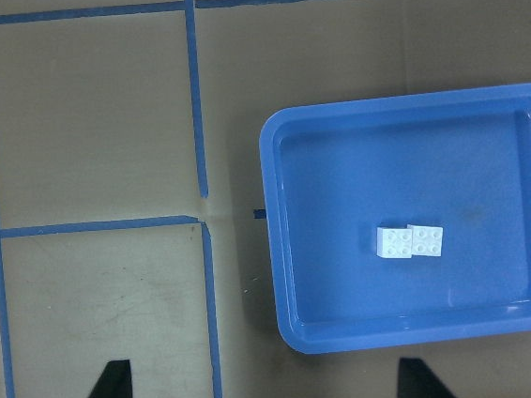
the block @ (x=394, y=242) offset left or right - Right by 0.165 m.
